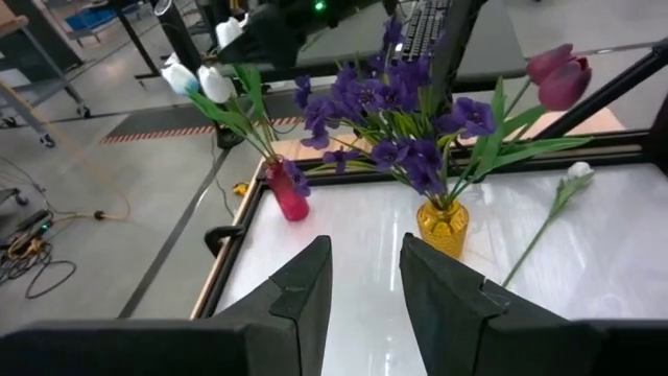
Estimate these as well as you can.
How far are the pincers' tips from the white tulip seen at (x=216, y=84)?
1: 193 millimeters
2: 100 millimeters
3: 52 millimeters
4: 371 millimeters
4
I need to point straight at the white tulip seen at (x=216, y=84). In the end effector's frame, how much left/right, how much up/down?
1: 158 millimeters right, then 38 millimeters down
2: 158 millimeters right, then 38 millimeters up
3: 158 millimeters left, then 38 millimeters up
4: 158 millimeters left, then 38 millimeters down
3
